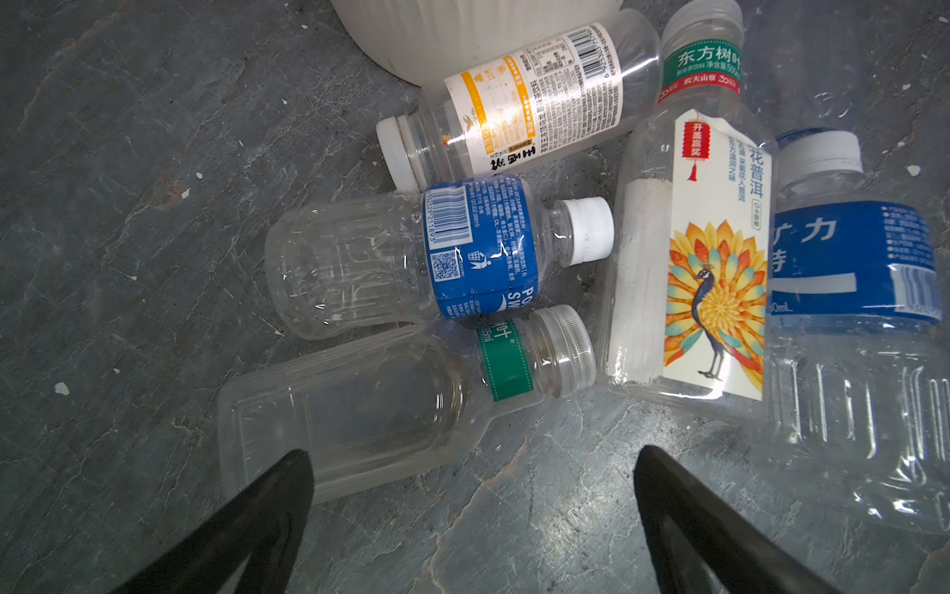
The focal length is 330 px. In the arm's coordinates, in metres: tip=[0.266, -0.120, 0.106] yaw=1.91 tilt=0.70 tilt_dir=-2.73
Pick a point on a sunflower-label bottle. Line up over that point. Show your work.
Sunflower-label bottle: at (681, 351)
Spot straight below the gripper: (478, 438)
Gap right in the picture ≈ 0.078 m
Gap up in the picture ≈ 0.033 m
Picture right, in the arm's axes = (cos(yaw), sin(yaw)) = (cos(1.91), sin(1.91)) = (-0.333, 0.943)
Picture up, in the arm's axes = (-sin(yaw), cos(yaw)) = (-0.943, -0.333)
Move = gap right · picture right + gap up · picture up = 0.078 · (-0.333, 0.943) + 0.033 · (-0.943, -0.333) = (-0.057, 0.063) m
Target = tip + move = (0.266, -0.120) + (-0.057, 0.063) = (0.209, -0.057) m
Length of the move = √((-0.057)² + 0.063²) = 0.085 m
Lined up to begin with (within 0.02 m)? 0.085 ≥ 0.02, so no
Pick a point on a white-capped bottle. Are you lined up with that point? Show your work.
White-capped bottle: at (565, 93)
Spot straight below the gripper: (478, 438)
Gap right in the picture ≈ 0.044 m
Gap up in the picture ≈ 0.149 m
Picture right, in the arm's axes = (cos(yaw), sin(yaw)) = (cos(1.91), sin(1.91)) = (-0.333, 0.943)
Picture up, in the arm's axes = (-sin(yaw), cos(yaw)) = (-0.943, -0.333)
Move = gap right · picture right + gap up · picture up = 0.044 · (-0.333, 0.943) + 0.149 · (-0.943, -0.333) = (-0.155, -0.008) m
Target = tip + move = (0.266, -0.120) + (-0.155, -0.008) = (0.111, -0.128) m
Length of the move = √((-0.155)² + (-0.008)²) = 0.155 m
Lined up (within 0.02 m)? 0.155 ≥ 0.02, so no
